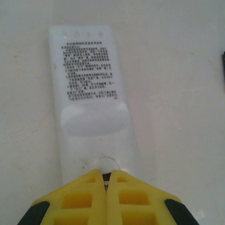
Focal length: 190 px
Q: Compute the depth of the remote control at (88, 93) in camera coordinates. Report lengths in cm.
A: 11.4 centimeters
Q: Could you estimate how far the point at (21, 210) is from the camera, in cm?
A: 10.4 centimeters
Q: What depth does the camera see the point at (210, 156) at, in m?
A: 0.142 meters
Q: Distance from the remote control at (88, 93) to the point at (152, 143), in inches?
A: 2.3 inches
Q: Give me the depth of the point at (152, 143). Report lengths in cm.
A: 13.4 centimeters
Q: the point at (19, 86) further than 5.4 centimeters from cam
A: Yes
